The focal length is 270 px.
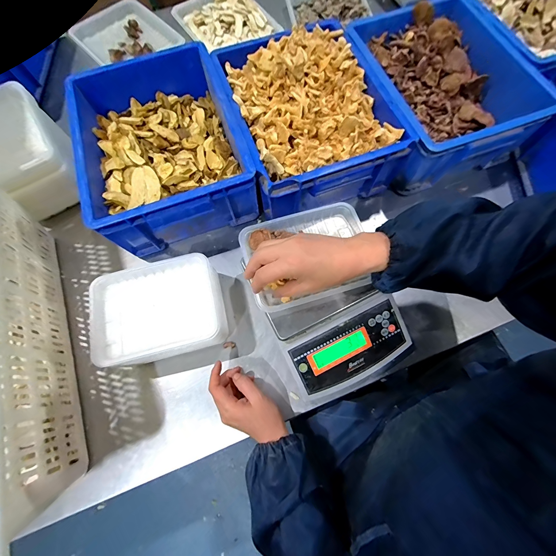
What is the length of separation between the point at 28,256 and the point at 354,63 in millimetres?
626

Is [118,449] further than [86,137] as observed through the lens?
No

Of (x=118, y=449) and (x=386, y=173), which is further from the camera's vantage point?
(x=386, y=173)

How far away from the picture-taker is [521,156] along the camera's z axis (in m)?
0.543

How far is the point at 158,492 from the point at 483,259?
1249 mm

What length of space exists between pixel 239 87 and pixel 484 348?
63.8 centimetres

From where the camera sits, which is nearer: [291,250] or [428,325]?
[291,250]

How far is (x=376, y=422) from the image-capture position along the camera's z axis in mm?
434

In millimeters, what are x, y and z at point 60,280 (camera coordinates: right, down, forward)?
(-391, 4, 478)

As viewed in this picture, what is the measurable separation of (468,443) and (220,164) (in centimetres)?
51.2

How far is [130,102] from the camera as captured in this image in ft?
1.774

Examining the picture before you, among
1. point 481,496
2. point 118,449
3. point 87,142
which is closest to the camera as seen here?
point 481,496

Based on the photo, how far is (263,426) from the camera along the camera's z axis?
362 millimetres

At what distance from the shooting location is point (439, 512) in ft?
0.629

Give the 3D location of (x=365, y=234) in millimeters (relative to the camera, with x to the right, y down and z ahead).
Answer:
(105, -52, 318)

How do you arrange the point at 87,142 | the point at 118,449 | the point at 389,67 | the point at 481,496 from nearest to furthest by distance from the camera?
the point at 481,496 → the point at 118,449 → the point at 87,142 → the point at 389,67

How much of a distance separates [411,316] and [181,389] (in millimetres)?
400

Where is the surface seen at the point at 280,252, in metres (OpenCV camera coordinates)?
(0.003, -0.028, 0.302)

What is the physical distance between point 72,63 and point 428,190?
0.902 m

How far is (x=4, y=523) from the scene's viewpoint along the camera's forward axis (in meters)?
0.240

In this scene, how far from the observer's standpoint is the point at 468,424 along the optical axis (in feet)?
0.747

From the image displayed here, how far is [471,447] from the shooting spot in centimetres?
21.3

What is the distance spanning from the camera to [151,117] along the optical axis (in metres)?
0.524
